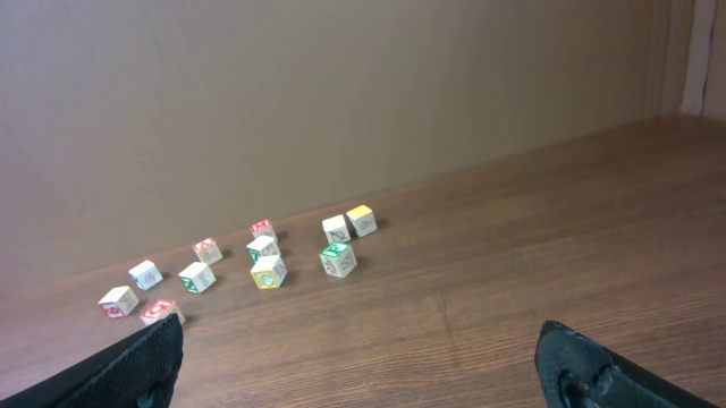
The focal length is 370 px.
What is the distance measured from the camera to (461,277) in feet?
1.261

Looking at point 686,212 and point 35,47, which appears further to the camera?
point 35,47

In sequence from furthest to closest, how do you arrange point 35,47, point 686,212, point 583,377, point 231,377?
point 35,47
point 686,212
point 231,377
point 583,377

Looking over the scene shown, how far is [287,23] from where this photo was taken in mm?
521

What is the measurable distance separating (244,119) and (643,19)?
0.623 m

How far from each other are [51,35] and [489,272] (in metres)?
0.656

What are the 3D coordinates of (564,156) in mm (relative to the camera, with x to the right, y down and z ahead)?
(316, -71, 563)

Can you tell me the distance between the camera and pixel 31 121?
1.832 feet

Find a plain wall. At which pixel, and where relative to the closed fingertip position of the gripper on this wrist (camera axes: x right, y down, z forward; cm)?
(339,92), offset (-3.0, -20.5, 47.0)

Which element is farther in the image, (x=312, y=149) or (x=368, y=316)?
(x=312, y=149)

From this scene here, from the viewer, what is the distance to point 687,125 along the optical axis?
54.4 cm

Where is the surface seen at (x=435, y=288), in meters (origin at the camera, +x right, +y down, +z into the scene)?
(0.078, 0.089, 0.381)

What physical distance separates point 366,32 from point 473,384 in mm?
469

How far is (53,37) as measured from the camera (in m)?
0.512

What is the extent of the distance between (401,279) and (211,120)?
0.386 meters

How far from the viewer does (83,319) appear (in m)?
0.520

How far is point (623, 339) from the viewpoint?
274 millimetres

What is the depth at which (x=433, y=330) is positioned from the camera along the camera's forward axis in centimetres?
33.1
